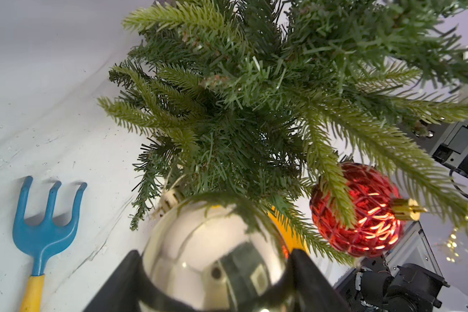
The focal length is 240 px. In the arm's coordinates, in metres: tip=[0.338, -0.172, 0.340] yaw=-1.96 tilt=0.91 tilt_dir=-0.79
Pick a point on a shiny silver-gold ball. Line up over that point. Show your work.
Shiny silver-gold ball: at (208, 235)
Going straight down, the gripper lands at: (219, 263)
Gap right in the image ≈ -0.015 m
Gap up in the image ≈ 0.010 m
Image right, in the arm's axes = (cos(yaw), sin(yaw)) = (cos(-1.96), sin(-1.96)) = (-0.379, -0.925)
Image up, in the arm's axes = (-sin(yaw), cos(yaw)) = (0.925, -0.379)
Move = gap right × image right + gap up × image up = -0.015 × (-0.379, -0.925) + 0.010 × (0.925, -0.379) = (0.015, 0.010) m
Target = tip + move = (0.338, -0.172) + (0.015, 0.010) = (0.353, -0.162) m
Distance to move = √(0.015² + 0.010²) = 0.018 m
Lined up already (within 0.02 m)? 0.018 < 0.02, so yes
